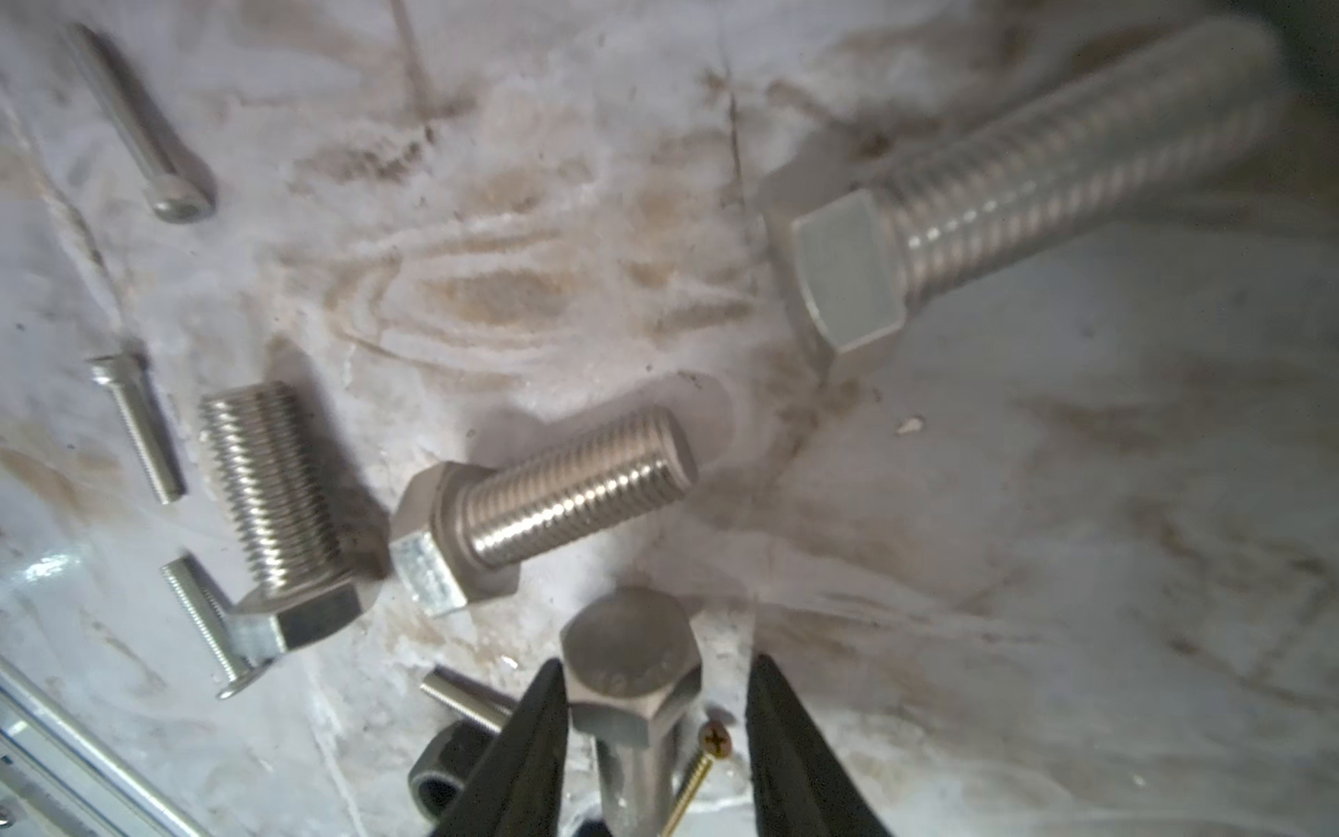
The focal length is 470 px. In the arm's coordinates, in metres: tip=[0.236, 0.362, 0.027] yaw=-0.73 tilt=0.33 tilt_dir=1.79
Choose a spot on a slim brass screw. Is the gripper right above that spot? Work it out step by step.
Slim brass screw: pixel (717, 739)
Where the gripper would land: (654, 684)
Error right in the image ≈ 0.013 m
Error up in the image ≈ -0.016 m
Image right, in the arm's axes = (cos(yaw), sin(yaw)) = (cos(-0.73), sin(-0.73)) = (0.745, -0.667)
Image up, in the arm's axes = (-sin(yaw), cos(yaw)) = (0.667, 0.745)
Move = error right × image right + error up × image up = 0.013 × (0.745, -0.667) + (-0.016) × (0.667, 0.745) = (-0.001, -0.021) m
Goal = tip + move = (0.236, 0.362) + (-0.001, -0.021) = (0.235, 0.341) m
Distance to move = √((-0.001)² + (-0.021)²) = 0.021 m
Lined up (within 0.02 m)? 0.021 ≥ 0.02, so no
